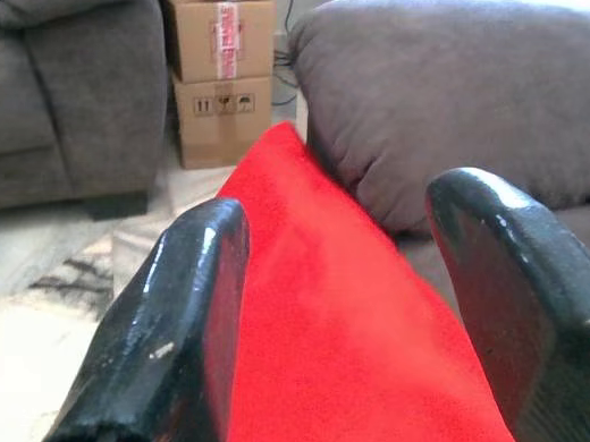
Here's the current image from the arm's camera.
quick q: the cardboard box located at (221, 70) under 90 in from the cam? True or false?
true
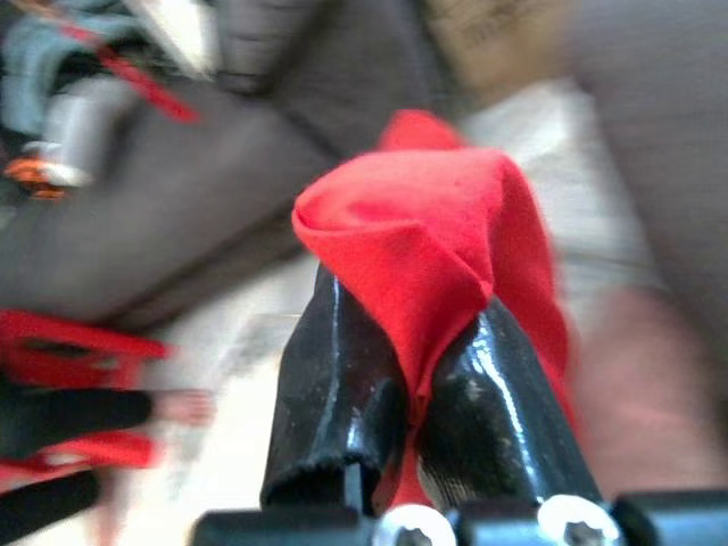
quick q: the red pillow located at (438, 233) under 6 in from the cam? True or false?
true
